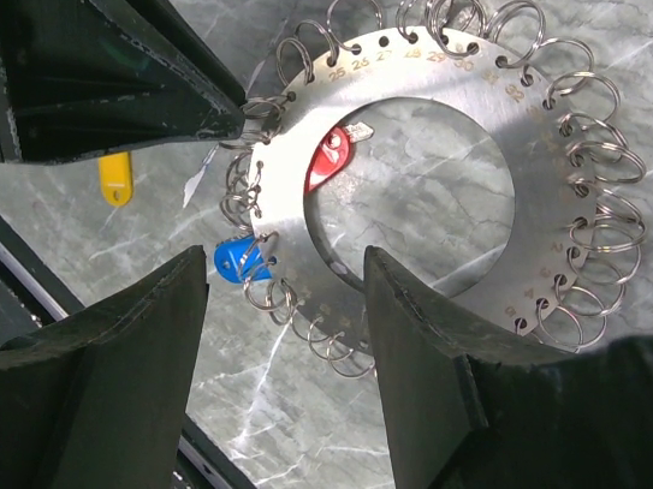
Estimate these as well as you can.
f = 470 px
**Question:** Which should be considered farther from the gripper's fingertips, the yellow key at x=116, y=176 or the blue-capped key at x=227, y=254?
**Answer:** yellow key

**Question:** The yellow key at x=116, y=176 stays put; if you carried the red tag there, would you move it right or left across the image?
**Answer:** left

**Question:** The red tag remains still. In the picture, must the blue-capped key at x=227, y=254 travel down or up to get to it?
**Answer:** up

